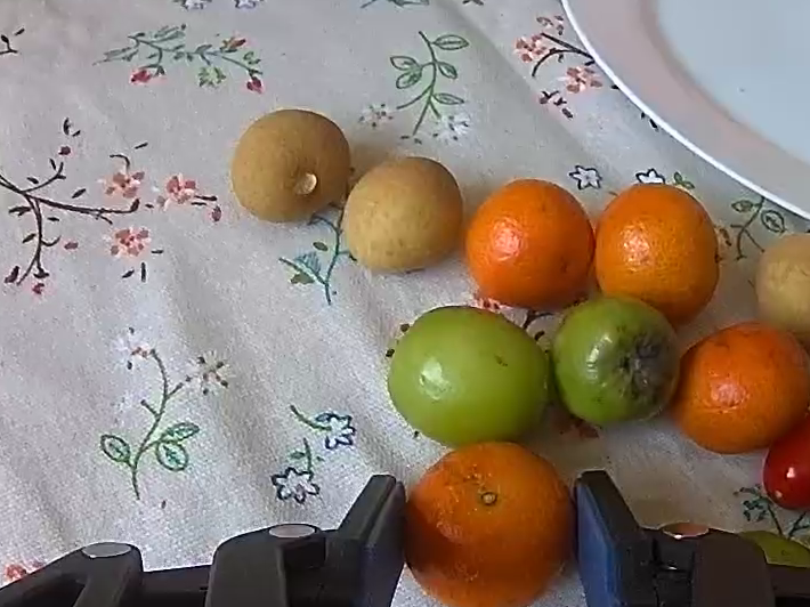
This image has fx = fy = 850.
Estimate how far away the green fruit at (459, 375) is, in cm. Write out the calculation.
Physical size: about 3.2 cm
Edge pixels: (388, 375), (548, 375)
Size in the image = 548 - 388 = 160 px
Depth = focal length * physical size / size in the image = 850 * 3.2 / 160 = 17.0 cm
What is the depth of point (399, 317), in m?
0.201
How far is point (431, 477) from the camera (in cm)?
15.2
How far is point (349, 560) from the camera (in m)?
0.108
